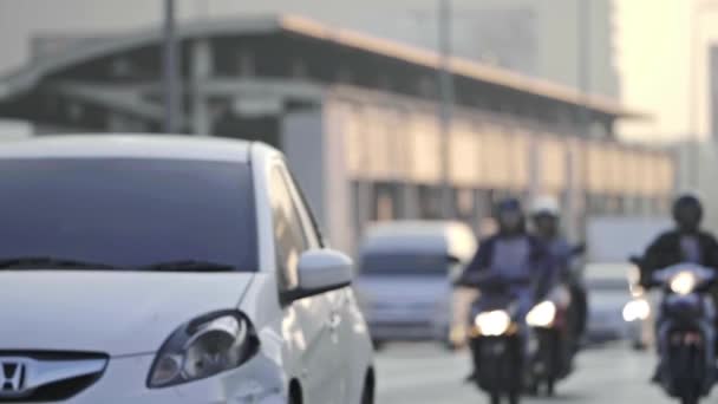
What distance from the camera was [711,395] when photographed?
69.9ft

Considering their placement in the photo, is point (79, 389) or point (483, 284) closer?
point (79, 389)

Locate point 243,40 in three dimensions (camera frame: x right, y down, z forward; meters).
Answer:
(-3.32, -4.65, 70.19)

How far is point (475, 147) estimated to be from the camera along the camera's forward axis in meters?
75.5

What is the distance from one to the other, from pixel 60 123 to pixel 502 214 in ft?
156

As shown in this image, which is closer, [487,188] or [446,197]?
[446,197]

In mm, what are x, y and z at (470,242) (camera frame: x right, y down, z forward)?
(2076, 758, 45219)

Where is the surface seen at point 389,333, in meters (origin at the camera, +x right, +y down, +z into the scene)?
(0.48, 2.11, 38.94)

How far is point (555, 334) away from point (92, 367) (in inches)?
573

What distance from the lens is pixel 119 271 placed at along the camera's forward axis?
7832 mm

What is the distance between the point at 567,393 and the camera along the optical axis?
21906 millimetres

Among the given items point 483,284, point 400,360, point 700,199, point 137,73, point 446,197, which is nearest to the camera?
point 700,199

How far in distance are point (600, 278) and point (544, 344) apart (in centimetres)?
2417

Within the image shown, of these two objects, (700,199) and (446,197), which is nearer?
(700,199)

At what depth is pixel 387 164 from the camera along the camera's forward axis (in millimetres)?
65188

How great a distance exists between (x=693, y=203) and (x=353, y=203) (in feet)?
150

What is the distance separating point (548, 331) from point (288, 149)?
3542 centimetres

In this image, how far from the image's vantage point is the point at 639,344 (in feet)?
136

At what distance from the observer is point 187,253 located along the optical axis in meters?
8.09

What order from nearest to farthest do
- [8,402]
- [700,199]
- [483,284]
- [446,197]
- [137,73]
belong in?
[8,402] → [700,199] → [483,284] → [446,197] → [137,73]

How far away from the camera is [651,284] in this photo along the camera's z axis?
14.8m

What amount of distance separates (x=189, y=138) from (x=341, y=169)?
161 feet

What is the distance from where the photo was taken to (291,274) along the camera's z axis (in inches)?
330
